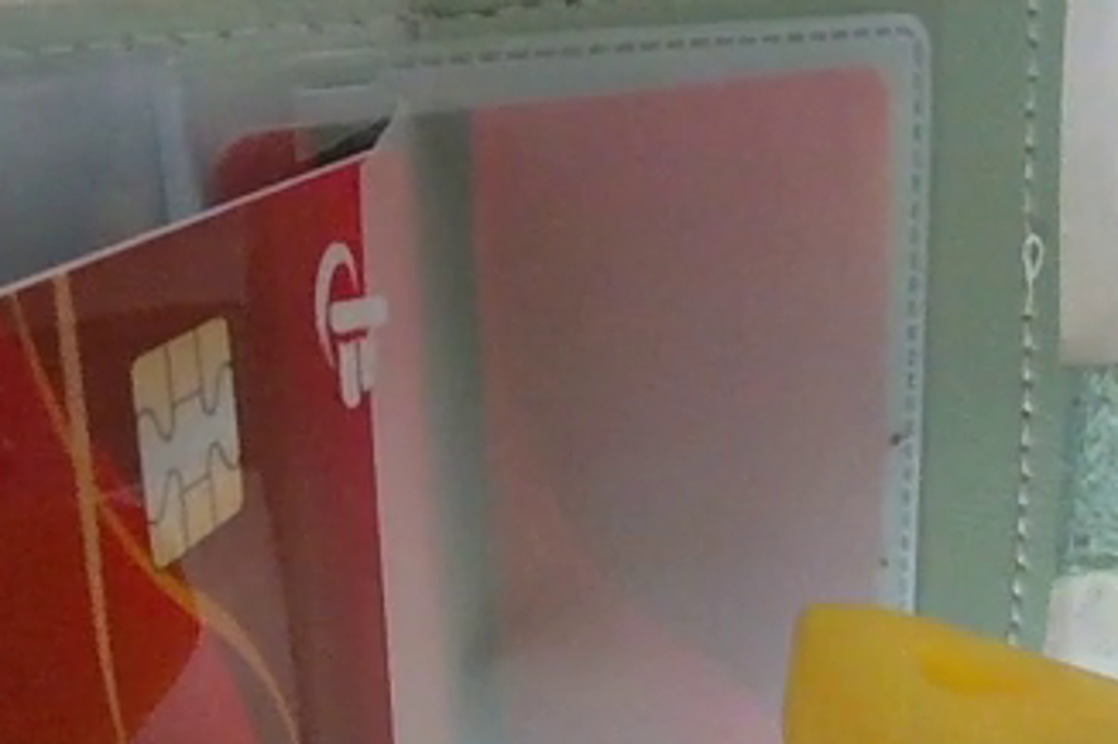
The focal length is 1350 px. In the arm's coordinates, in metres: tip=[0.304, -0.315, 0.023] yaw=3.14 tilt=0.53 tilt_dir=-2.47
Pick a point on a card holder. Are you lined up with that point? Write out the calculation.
Card holder: at (732, 5)
Going straight down, the gripper lands at: (427, 630)
Gap right in the image ~ 0.026 m
Gap up in the image ~ 0.047 m
Image right, in the arm's axes = (cos(yaw), sin(yaw)) = (cos(3.14), sin(3.14)) = (-1.000, 0.002)
Image up, in the arm's axes = (-sin(yaw), cos(yaw)) = (-0.002, -1.000)
Move = gap right * image right + gap up * image up = 0.026 * (-1.000, 0.002) + 0.047 * (-0.002, -1.000) = (-0.026, -0.047) m
Target = tip + move = (0.304, -0.315) + (-0.026, -0.047) = (0.278, -0.362) m
Distance to move = sqrt((-0.026)**2 + (-0.047)**2) = 0.054 m
Lined up (within 0.02 m)? 0.054 >= 0.02, so no
